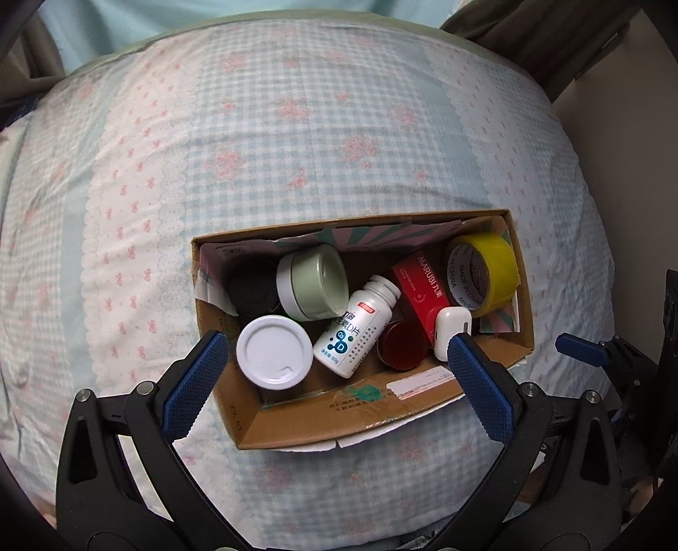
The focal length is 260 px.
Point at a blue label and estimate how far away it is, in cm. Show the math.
Position in the image: (356, 326)
Edge pixels: (327, 367), (390, 281)
Size in pixels = √((390 - 327)² + (367 - 281)²) = 107 px
Real size ≈ 10.6 cm
Distance from the camera = focal length × real size / size in pixels = 260 × 10.6 / 107 = 25.8 cm
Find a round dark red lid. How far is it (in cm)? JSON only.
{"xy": [403, 346], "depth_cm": 25.5}
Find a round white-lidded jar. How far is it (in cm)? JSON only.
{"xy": [273, 353], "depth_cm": 21.5}
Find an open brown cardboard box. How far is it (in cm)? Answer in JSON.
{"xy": [339, 418], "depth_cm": 19.5}
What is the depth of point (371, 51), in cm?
36.5
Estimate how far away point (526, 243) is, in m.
0.361
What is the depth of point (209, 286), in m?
0.189
